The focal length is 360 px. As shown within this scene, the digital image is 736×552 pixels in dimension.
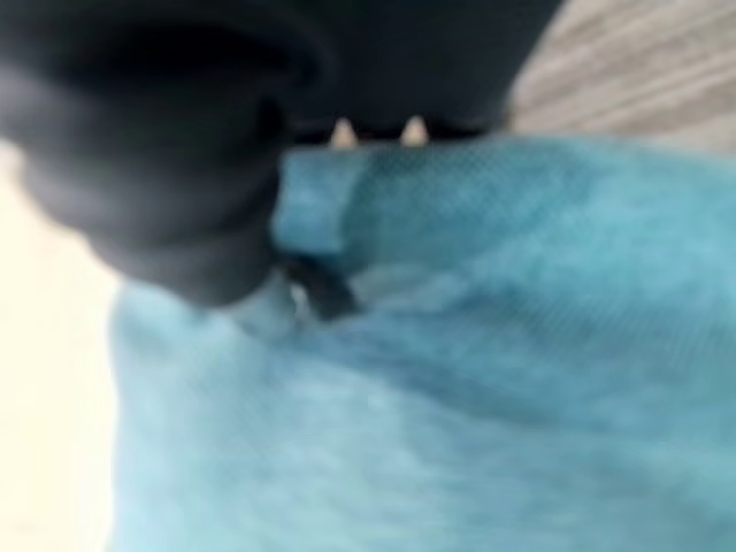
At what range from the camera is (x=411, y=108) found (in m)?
0.096

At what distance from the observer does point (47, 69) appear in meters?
0.055

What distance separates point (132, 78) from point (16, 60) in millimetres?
21

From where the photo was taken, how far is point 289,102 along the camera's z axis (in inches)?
3.21

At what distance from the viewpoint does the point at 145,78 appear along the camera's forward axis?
5.9 centimetres

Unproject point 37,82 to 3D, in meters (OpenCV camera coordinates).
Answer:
(-0.057, -0.038, 0.065)

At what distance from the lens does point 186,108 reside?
68mm

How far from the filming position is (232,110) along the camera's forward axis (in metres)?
0.077

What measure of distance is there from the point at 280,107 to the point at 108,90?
0.034 metres

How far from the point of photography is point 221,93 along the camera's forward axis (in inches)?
2.61

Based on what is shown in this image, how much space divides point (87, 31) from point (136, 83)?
0.039 ft

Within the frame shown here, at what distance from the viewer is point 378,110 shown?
0.093 meters

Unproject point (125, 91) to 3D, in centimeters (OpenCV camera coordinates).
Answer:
(-3.6, -3.3, 5.9)

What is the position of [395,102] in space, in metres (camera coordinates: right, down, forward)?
(0.011, -0.048, 0.091)

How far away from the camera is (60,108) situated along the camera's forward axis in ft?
0.249
